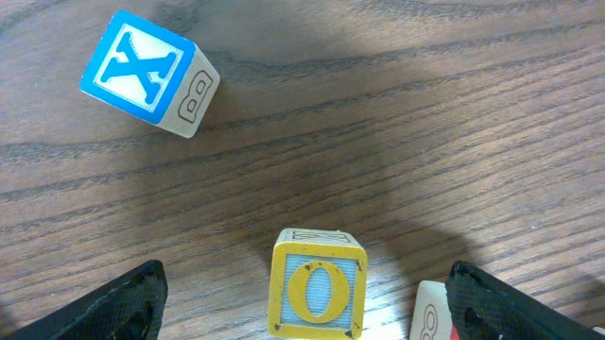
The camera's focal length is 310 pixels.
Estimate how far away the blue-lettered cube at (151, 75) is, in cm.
10.3
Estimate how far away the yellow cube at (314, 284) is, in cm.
9.8
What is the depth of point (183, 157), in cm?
13.2
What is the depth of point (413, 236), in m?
0.131
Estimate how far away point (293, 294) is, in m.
0.098
